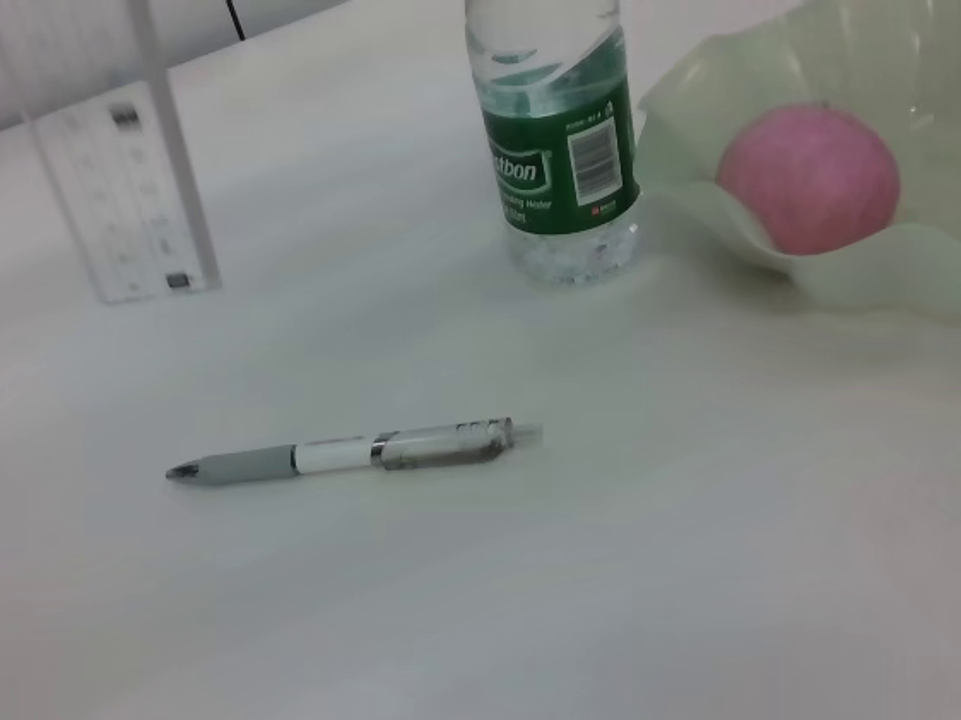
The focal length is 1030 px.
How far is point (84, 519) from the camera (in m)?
0.412
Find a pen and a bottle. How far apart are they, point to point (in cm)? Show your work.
Pen: at (472, 443), depth ≈ 38.0 cm
Bottle: at (548, 59), depth ≈ 38.7 cm
Offset across the image ≈ 14.6 cm
Depth offset = 38.7 - 38.0 = 0.7 cm
Straight-line distance = √(offset across the image² + depth offset²) = √(14.6² + 0.7²) = 14.6 cm
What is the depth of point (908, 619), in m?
0.292
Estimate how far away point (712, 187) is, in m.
0.371
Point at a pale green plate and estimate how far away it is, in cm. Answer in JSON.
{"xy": [879, 60], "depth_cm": 46.6}
